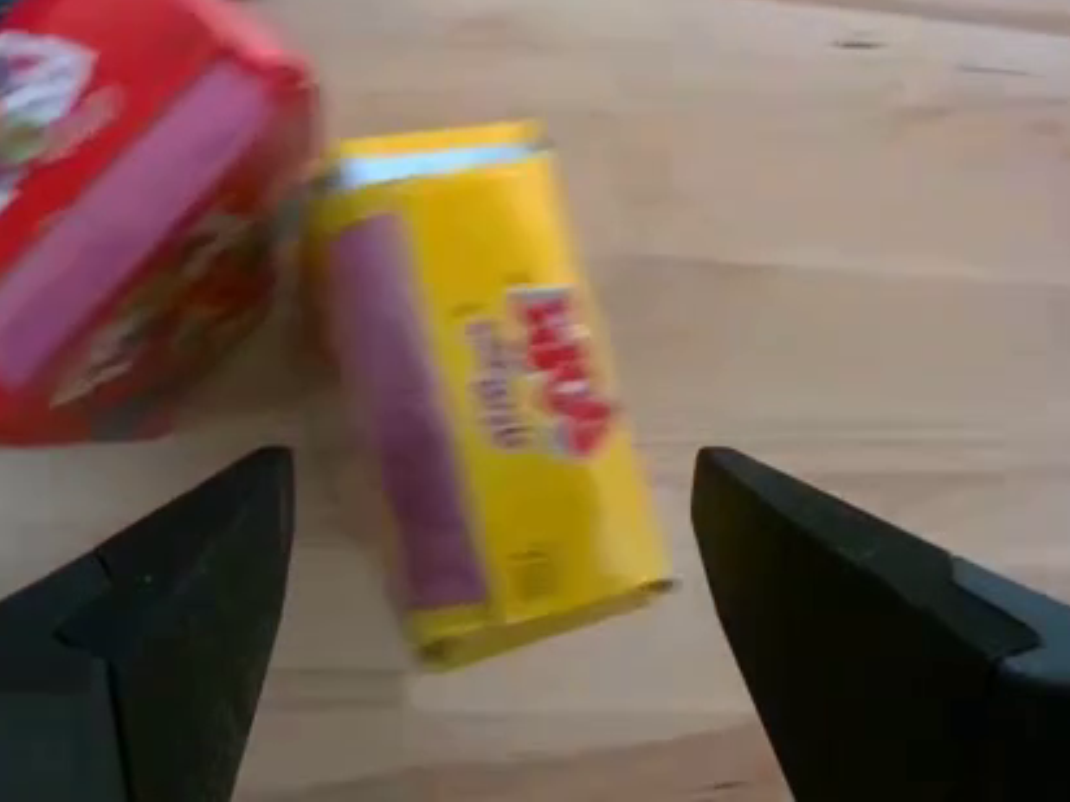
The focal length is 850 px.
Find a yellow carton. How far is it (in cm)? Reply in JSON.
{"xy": [460, 320], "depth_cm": 12.3}
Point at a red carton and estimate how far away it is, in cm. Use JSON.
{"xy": [27, 253], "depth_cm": 11.5}
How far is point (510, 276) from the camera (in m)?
0.125
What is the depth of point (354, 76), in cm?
25.5
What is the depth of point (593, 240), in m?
0.260
